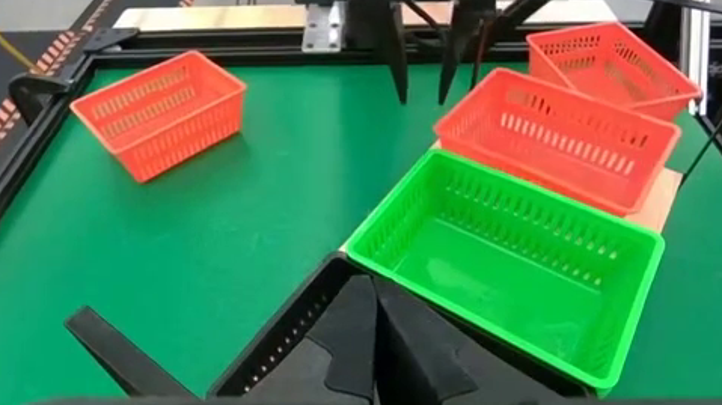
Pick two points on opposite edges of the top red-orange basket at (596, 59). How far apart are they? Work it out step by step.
Actual size ≈ 18.0 cm
Opposite edges: (532, 34), (700, 93)
Size in pixels = sqrt((700 - 532)^2 + (93 - 34)^2) = 178 px
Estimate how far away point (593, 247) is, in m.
0.306
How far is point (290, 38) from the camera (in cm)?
66.7
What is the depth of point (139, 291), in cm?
41.0
